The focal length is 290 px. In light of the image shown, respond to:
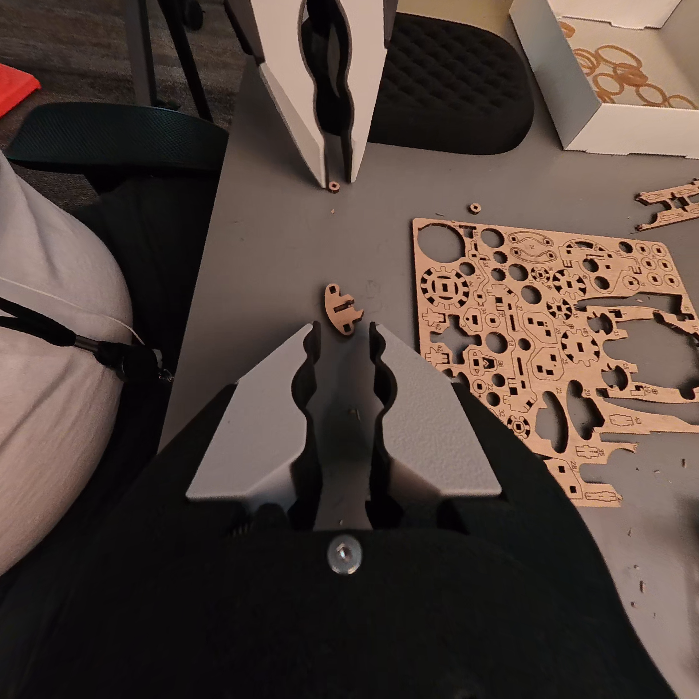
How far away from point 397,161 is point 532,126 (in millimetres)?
126

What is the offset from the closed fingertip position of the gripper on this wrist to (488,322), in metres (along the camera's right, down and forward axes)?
(0.082, -0.003, 0.017)

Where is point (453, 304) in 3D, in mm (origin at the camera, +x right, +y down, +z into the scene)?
(61, -27, 172)

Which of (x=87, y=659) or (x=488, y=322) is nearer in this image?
(x=87, y=659)

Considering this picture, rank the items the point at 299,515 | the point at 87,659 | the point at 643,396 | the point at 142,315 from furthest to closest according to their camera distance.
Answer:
the point at 142,315, the point at 643,396, the point at 299,515, the point at 87,659

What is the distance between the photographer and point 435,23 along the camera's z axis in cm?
23.4

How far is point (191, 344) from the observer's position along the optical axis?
15.2 cm

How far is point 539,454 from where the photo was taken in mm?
149

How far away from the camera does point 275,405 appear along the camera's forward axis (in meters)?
0.09

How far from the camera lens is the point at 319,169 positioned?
0.590 ft

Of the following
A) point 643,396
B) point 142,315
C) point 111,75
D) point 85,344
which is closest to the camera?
point 643,396

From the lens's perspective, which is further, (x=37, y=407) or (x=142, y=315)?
(x=142, y=315)

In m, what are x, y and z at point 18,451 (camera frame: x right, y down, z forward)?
(-0.191, 0.059, 0.170)

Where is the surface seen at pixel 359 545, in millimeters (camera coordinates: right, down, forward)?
(2, 34, 52)

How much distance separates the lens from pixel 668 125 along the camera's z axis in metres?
0.21

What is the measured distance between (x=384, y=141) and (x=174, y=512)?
0.806 ft

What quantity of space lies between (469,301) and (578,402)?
0.08 meters

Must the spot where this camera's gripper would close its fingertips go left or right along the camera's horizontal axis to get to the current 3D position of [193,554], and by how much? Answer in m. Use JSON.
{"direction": "left", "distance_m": 0.025}

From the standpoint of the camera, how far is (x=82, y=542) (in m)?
0.21

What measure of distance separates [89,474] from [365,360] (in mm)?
228

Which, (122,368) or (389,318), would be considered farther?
(122,368)

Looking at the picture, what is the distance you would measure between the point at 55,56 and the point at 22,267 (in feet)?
6.12

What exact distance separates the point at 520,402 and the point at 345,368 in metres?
0.10

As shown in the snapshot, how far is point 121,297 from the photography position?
0.25 m

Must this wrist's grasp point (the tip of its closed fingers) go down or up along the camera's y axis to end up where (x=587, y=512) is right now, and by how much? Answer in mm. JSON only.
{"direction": "down", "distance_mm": 94}

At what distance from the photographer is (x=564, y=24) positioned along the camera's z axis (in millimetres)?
286

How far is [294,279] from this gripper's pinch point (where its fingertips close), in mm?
44
